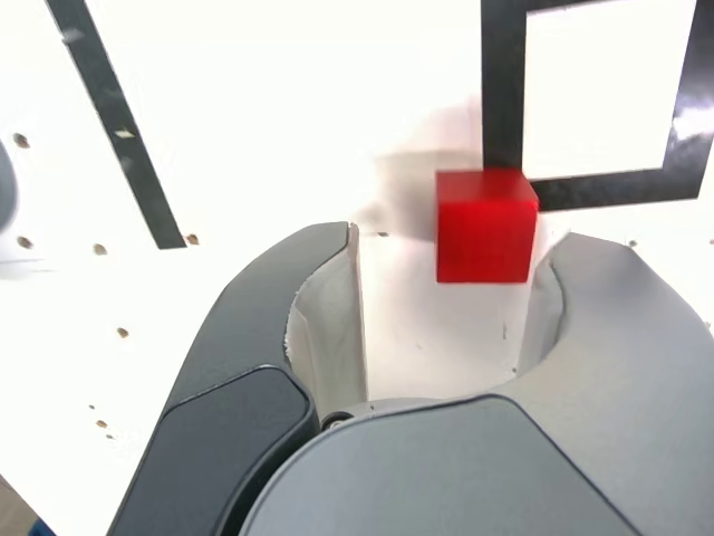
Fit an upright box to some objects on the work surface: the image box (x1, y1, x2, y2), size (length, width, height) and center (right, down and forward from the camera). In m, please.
1. red cube: [436, 169, 539, 284]; [0.040, 0.039, 0.042]; [0.056, -0.022, 0.201] m

